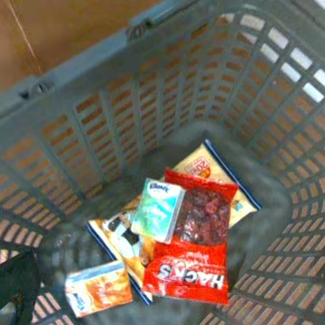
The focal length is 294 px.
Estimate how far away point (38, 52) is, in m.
0.39
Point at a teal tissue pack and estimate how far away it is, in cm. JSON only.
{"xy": [157, 209], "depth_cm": 37.3}
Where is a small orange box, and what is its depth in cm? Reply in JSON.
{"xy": [97, 289], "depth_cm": 36.3}
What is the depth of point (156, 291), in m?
0.38
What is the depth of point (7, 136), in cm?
22.9
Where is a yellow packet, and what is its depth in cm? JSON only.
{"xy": [205, 170], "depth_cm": 44.8}
